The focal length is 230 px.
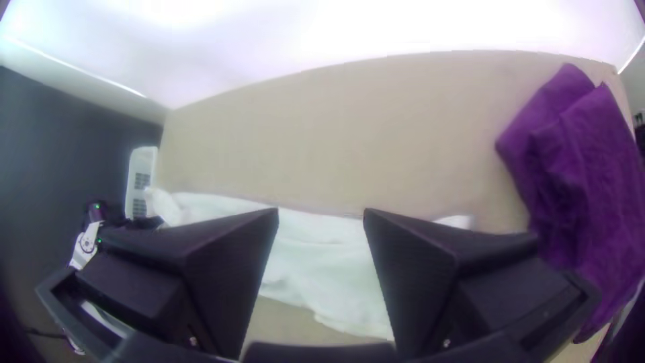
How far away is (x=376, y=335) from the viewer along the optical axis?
0.249 meters

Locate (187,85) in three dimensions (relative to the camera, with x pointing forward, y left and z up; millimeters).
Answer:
(711, 496, 250)

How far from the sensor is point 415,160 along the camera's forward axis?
28.5 centimetres

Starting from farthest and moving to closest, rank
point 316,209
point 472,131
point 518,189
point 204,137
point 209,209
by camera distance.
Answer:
point 204,137 → point 209,209 → point 316,209 → point 472,131 → point 518,189

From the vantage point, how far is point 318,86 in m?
0.380

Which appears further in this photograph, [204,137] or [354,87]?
[204,137]

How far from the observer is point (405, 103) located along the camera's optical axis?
30.6 cm

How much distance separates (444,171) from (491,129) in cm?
8.9

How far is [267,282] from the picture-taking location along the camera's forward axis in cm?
34.4

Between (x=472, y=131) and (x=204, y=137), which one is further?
(x=204, y=137)

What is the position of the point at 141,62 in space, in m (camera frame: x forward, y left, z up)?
(0.535, 0.594, 0.299)

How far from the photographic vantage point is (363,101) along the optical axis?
336mm

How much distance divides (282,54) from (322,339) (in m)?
0.600

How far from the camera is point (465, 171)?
25.2cm

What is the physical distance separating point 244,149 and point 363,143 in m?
0.231

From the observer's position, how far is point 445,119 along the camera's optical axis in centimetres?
27.6

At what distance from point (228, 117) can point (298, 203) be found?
261 millimetres

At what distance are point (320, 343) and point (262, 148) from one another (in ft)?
1.170

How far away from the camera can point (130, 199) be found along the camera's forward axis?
786 millimetres

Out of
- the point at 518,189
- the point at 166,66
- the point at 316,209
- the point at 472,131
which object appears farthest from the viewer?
the point at 166,66

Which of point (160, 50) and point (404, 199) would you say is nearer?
point (404, 199)

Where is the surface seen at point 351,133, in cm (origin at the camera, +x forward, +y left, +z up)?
(33.4, -4.2, 3.0)

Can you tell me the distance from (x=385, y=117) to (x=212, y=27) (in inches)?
16.66
